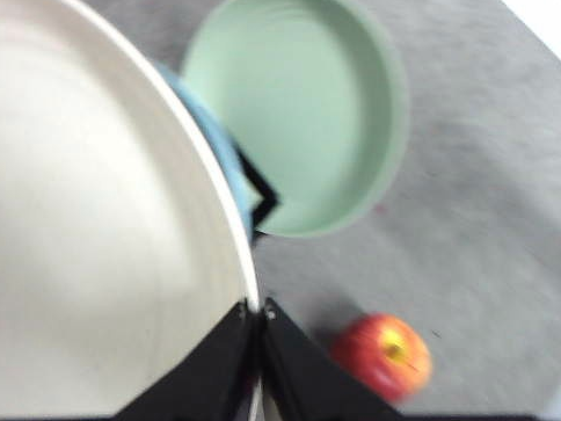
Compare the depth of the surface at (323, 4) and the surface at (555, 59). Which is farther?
surface at (555, 59)

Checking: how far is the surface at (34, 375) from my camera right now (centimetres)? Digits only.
16.6

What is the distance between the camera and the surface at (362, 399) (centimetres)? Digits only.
8.4

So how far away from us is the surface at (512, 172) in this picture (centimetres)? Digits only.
65.1

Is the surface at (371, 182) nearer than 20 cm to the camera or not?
no

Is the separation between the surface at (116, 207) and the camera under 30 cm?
yes

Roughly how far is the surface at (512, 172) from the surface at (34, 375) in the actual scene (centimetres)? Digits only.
61.1

